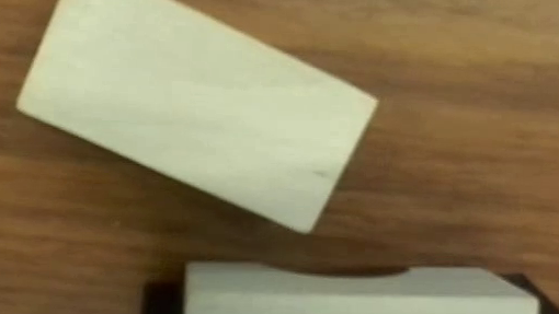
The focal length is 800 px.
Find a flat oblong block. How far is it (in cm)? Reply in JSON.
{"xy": [201, 97], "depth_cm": 15.0}
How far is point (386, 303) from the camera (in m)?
0.142
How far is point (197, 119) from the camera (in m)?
0.152
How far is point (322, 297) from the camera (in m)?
0.141
